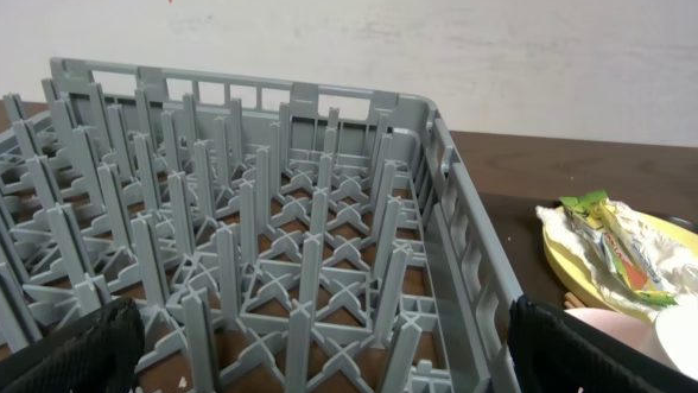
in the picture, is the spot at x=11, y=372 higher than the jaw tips No.
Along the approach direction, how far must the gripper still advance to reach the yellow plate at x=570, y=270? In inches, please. Moving straight along its axis, the tool tip reaches the level of the yellow plate at x=570, y=270 after 7.8 inches.
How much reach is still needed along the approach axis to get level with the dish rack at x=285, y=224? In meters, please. Along the tool axis, the dish rack at x=285, y=224 sits beyond the tool tip by 0.256 meters.
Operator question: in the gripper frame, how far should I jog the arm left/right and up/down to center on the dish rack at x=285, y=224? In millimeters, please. The in-plane displacement from the gripper axis to the dish rack at x=285, y=224 amounts to 35 millimeters to the left and 135 millimeters down.
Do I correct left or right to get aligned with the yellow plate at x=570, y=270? The lateral correction needed for the yellow plate at x=570, y=270 is to the right.
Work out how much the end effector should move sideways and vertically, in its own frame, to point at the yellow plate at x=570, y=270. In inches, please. Aligning the claw with the yellow plate at x=570, y=270 in gripper coordinates takes 8.6 inches to the right and 5.7 inches down.
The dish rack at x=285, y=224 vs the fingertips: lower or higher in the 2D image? In the 2D image, the dish rack at x=285, y=224 appears higher than the fingertips.
